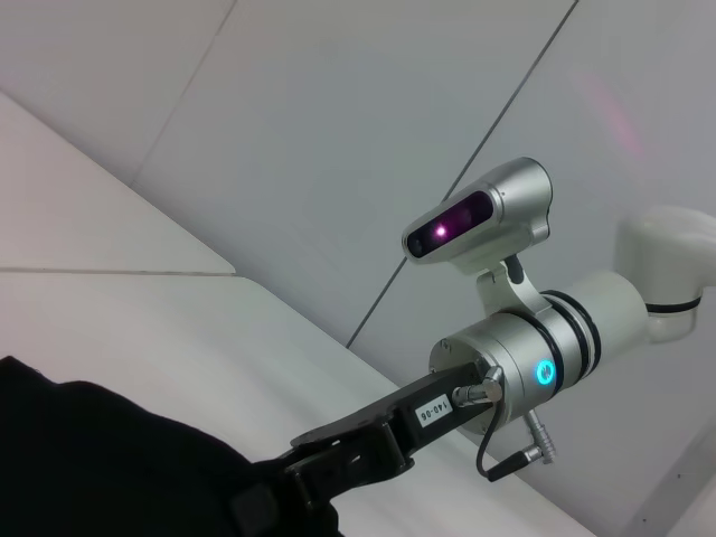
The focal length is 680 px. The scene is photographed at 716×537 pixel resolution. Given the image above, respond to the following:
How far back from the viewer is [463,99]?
848mm

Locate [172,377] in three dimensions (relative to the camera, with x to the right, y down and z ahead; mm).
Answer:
(-134, 79, 514)

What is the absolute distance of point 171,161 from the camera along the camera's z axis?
3.142 ft

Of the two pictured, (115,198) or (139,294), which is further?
(115,198)

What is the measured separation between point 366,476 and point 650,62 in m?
0.651

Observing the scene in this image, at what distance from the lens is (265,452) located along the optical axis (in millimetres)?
493

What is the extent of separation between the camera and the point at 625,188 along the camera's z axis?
804 millimetres

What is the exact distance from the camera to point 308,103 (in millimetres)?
903

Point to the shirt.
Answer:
(101,459)

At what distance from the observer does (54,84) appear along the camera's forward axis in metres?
0.994

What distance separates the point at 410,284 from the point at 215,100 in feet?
1.211

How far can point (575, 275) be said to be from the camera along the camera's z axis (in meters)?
0.824

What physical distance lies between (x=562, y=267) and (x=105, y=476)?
632 millimetres

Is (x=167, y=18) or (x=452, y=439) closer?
(x=452, y=439)

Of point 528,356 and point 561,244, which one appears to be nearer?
point 528,356

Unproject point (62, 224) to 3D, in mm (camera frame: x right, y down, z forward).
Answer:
(-281, -47, 669)

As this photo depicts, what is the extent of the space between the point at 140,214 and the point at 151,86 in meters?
0.211

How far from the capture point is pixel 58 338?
46.8 cm
